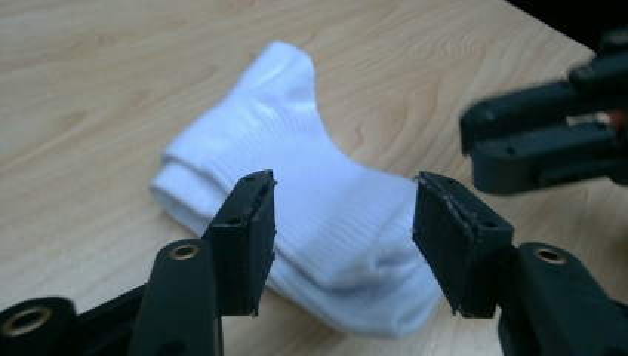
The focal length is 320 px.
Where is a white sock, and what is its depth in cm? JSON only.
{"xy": [351, 270], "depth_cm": 11.2}
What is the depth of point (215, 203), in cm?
13.9
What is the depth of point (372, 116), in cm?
22.3
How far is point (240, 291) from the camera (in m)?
0.072
